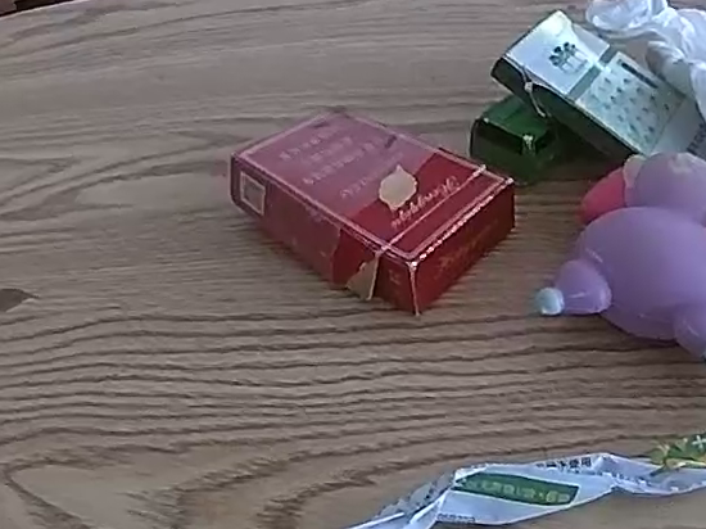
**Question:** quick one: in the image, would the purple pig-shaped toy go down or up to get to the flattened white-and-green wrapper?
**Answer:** down

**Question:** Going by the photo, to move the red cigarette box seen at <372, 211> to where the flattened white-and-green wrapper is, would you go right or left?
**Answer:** right

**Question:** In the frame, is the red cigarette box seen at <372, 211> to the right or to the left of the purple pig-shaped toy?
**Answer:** left

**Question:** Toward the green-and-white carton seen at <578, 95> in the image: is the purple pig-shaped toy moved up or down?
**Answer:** up

